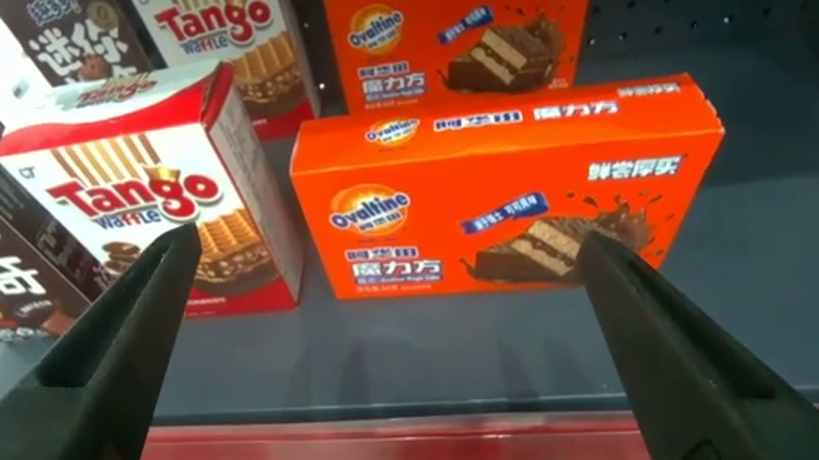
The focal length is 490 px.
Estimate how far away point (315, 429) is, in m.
0.244
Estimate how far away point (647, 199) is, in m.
0.208
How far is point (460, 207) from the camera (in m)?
0.220
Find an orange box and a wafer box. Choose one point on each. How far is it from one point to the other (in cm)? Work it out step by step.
Orange box: at (506, 186), depth ~ 20.8 cm
Wafer box: at (158, 193), depth ~ 21.5 cm
Gap in the image plane ~ 15.3 cm
Depth gap = 21.5 - 20.8 = 0.7 cm
Straight-line distance = sqrt(gap in the image plane**2 + depth gap**2) = sqrt(15.3**2 + 0.7**2) = 15.3 cm
